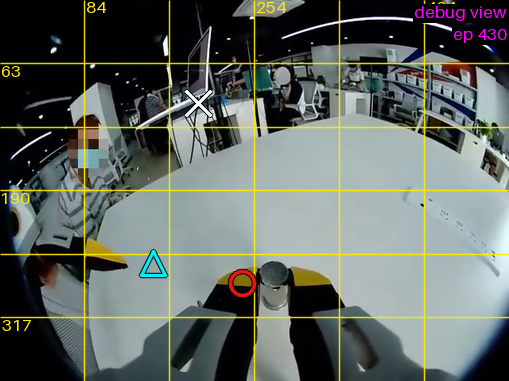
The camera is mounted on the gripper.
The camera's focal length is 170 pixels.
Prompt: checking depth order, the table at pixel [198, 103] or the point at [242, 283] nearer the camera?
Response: Comparing how far the table at pixel [198, 103] and the point at [242, 283] are from the camera, the nearer is the point at [242, 283].

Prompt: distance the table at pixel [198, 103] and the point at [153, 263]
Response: The actual distance between the table at pixel [198, 103] and the point at [153, 263] is close to 442 millimetres.

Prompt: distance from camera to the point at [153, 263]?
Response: From where the picture was taken, the point at [153, 263] is about 187 millimetres away.

